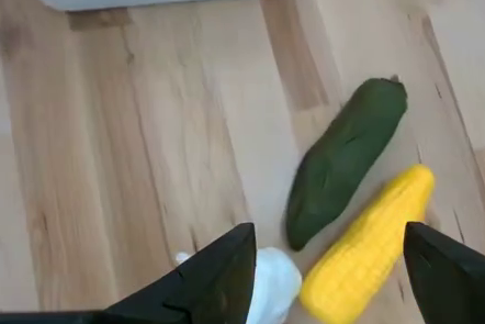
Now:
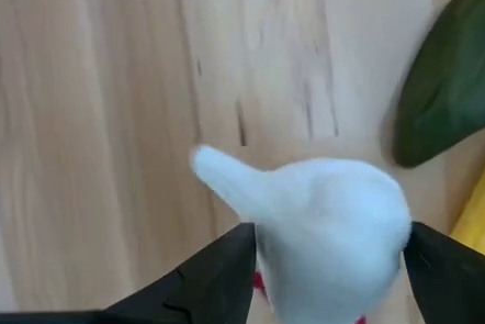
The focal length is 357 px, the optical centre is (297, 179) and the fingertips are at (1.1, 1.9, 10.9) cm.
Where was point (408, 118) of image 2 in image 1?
[290, 220]
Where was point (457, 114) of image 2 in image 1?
[314, 215]
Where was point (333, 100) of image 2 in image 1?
[249, 217]
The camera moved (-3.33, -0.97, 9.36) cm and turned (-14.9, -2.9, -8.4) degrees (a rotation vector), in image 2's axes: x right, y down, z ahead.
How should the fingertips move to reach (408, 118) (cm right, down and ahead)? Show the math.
Same point in image 1: (290, 220)
Lens distortion: small
Without the rotation = (290, 220) rotated by (14.9, 2.9, 8.4) degrees = (309, 127)
Shift in x = 309 - 408 = -99 px
Pixels from centre = 309 - 297 = 12 px
Depth = (focal length * move right - pixels from centre * move ahead) / shift = (357 * (-3.33) - 12 * 9.36) / (-99) = (-1188.81 - 112.32) / (-99) = -1301.13 / (-99) = 13.1 cm
Right of the camera = (x - centre x) * depth / focal length = (408 - 297) * 13.1 / 357 = 4.1 cm
Down from the camera = (y - centre y) * depth / focal length = (118 - 179) * 13.1 / 357 = -2.2 cm
From the fingertips = (right, down, depth) - fingertips = (4.1, -2.2, 13.1) - (1.1, 1.9, 10.9) = (3.0, -4.1, 2.2) cm
Would closing now pinch that exact spot? no
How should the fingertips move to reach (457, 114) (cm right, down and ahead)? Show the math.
Same point in image 1: (314, 215)
Lens distortion: small
Without the rotation = (314, 215) rotated by (14.9, 2.9, 8.4) degrees = (334, 125)
Shift in x = 334 - 457 = -123 px
Pixels from centre = 334 - 297 = 37 px
Depth = (focal length * move right - pixels from centre * move ahead) / shift = (357 * (-3.33) - 37 * 9.36) / (-123) = (-1188.81 - 346.32) / (-123) = -1535.13 / (-123) = 12.5 cm
Right of the camera = (x - centre x) * depth / focal length = (457 - 297) * 12.5 / 357 = 5.6 cm
Down from the camera = (y - centre y) * depth / focal length = (114 - 179) * 12.5 / 357 = -2.3 cm
From the fingertips = (right, down, depth) - fingertips = (5.6, -2.3, 12.5) - (1.1, 1.9, 10.9) = (4.5, -4.2, 1.6) cm
Would closing now pinch that exact spot? no
